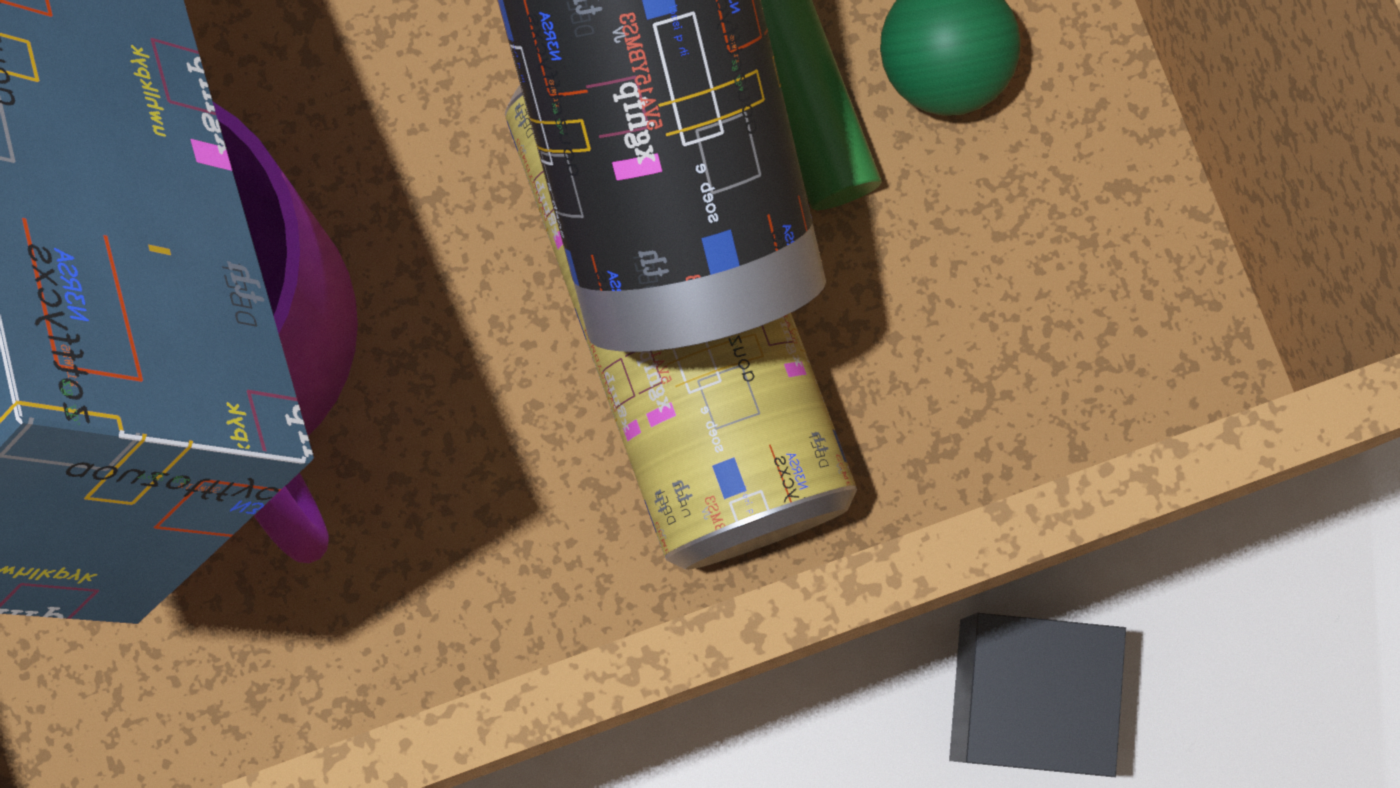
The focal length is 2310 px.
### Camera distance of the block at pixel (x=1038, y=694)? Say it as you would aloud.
Twenty-three inches.

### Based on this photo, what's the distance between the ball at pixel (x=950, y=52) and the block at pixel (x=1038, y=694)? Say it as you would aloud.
Seven inches.

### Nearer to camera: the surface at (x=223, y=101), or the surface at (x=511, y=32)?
The surface at (x=511, y=32).

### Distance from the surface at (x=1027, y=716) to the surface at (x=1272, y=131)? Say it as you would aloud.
Six inches.

